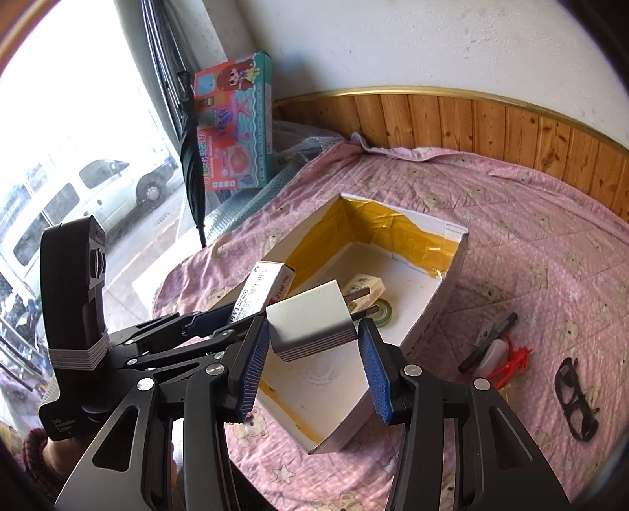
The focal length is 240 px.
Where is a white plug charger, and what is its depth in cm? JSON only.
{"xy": [311, 320], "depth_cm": 11.8}
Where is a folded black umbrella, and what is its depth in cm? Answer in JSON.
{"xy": [193, 157], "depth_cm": 65.2}
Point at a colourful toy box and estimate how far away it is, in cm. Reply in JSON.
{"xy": [236, 122], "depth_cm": 68.7}
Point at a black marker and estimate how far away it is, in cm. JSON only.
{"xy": [484, 346], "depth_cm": 24.6}
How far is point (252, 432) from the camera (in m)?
0.275
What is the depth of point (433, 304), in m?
0.225
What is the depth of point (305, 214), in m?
0.560
